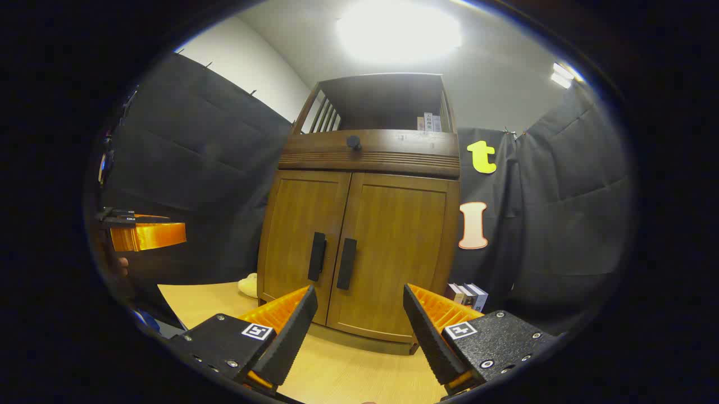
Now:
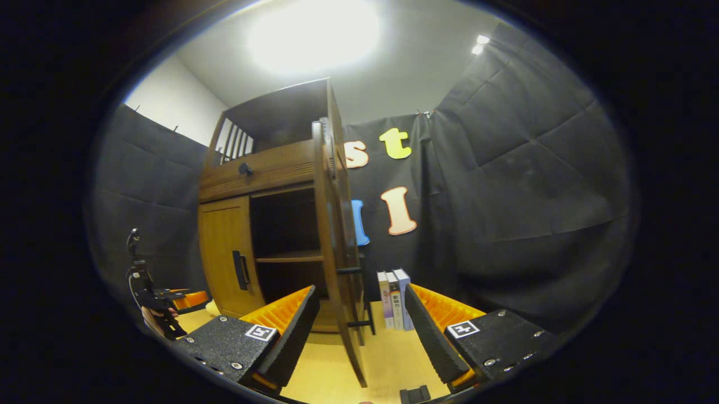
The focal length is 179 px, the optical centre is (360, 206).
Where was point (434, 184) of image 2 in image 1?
[511, 207]
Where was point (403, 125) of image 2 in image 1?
[491, 140]
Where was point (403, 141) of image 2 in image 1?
[489, 156]
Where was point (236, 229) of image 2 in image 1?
[324, 207]
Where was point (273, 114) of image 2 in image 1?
[374, 98]
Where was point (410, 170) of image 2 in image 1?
[492, 187]
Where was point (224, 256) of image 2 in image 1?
[297, 233]
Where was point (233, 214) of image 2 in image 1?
[324, 188]
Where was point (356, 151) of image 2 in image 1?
hidden
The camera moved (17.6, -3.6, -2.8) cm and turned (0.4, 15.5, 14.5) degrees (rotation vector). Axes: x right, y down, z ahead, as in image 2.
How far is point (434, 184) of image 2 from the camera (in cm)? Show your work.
Match in image 1: (511, 207)
Lens distortion: too large to triangulate
Estimated depth ≈ 96.8 cm
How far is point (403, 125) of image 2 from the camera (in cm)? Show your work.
Match in image 1: (491, 140)
Lens distortion: too large to triangulate
Estimated depth ≈ 119.4 cm
